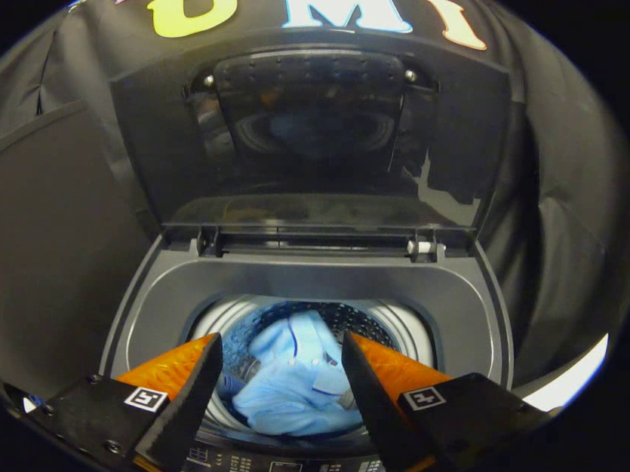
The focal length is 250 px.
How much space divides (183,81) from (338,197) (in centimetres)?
19.0

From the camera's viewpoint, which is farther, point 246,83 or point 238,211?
point 238,211

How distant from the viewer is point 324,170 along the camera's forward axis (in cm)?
22.3

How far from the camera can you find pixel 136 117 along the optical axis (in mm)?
160

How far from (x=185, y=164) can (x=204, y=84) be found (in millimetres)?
98

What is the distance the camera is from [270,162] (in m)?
0.217

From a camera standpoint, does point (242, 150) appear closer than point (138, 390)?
No

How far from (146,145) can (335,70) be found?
0.189 metres

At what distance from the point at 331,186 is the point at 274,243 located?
0.094 m

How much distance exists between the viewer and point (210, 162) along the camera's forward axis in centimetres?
21.4

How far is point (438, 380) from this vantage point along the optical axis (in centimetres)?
8.0

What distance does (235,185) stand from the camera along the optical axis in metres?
0.237

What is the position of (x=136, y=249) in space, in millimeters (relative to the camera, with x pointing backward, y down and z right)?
(-248, 19, -219)

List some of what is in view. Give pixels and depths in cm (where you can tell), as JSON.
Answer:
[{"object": "light blue clothes", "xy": [288, 383]}, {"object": "lid", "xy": [318, 127], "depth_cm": 18.4}, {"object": "washing machine", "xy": [462, 300]}]

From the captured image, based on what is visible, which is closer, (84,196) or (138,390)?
(138,390)

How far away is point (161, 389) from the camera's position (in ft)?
0.211

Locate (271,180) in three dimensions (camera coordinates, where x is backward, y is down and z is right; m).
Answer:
(-0.233, -0.062, -0.042)

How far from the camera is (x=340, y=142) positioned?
0.195 metres
